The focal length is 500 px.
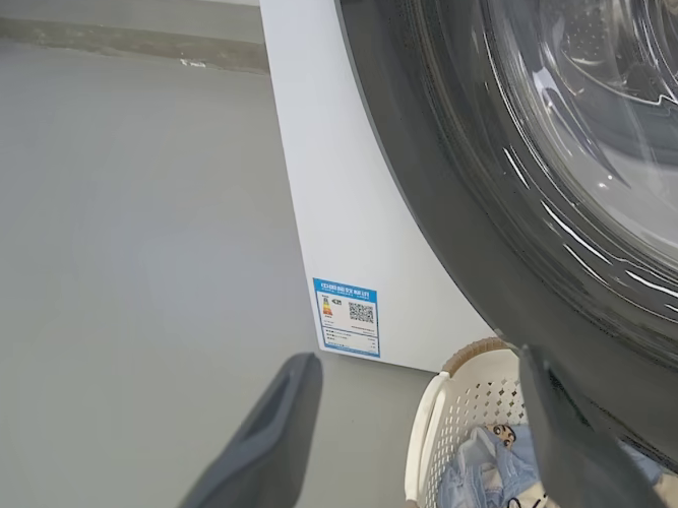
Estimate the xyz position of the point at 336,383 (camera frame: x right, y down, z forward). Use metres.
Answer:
(-0.001, 0.141, 0.543)

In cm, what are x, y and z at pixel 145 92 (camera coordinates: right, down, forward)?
(-37.2, -31.5, 107.2)

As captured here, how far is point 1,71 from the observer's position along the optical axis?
1.176 metres

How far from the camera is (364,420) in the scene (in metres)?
0.507

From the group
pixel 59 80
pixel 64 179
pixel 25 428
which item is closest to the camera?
pixel 25 428

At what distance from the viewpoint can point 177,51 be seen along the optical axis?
43.90 inches

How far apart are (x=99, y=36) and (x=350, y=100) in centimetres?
99.9

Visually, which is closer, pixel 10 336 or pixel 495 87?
pixel 495 87

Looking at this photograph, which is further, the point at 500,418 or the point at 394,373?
the point at 394,373

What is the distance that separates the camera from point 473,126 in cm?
30.5

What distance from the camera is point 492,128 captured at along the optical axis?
1.002ft

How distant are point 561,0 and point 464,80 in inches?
3.03

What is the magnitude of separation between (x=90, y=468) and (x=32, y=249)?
14.23 inches

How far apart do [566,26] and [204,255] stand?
1.768 ft

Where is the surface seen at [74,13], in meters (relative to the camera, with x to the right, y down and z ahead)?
(-0.550, -0.507, 1.169)

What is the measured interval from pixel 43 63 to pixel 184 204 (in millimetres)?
668

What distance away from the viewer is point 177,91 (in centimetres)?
106.9

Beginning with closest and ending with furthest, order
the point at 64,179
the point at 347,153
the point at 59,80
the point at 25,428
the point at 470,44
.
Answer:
the point at 470,44
the point at 347,153
the point at 25,428
the point at 64,179
the point at 59,80

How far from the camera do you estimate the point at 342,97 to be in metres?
0.346

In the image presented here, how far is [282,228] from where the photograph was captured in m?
0.731

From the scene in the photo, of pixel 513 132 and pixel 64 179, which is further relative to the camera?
pixel 64 179

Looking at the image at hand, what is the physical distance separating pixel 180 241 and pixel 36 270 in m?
0.176

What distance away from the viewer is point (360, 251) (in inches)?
17.15
